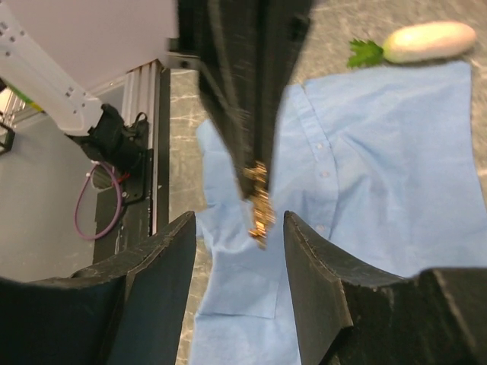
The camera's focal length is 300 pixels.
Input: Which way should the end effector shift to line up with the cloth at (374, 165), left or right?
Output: right
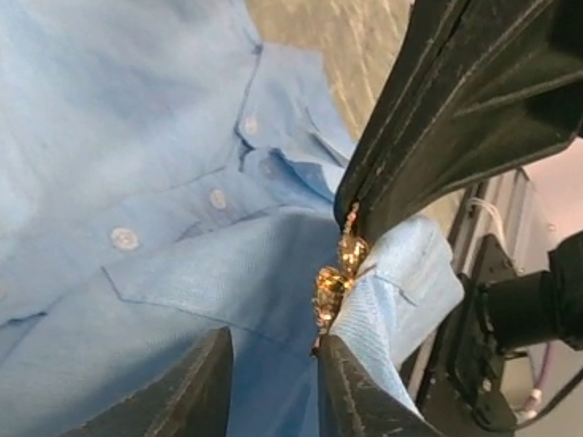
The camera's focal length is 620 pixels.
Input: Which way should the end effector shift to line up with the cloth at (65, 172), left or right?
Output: left
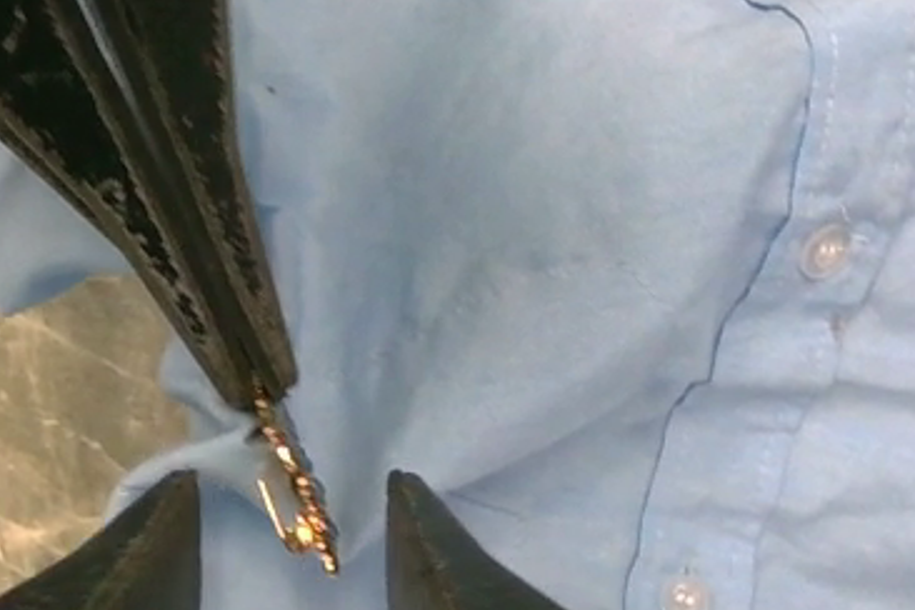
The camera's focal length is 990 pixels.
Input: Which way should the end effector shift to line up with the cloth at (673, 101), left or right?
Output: right
